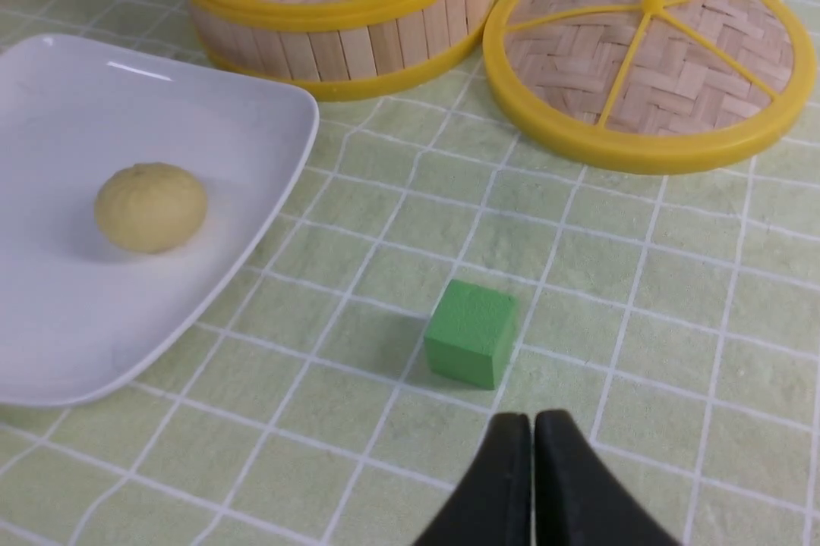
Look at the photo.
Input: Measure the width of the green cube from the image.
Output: ~4.4 centimeters.
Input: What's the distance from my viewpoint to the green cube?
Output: ~31.7 centimeters.
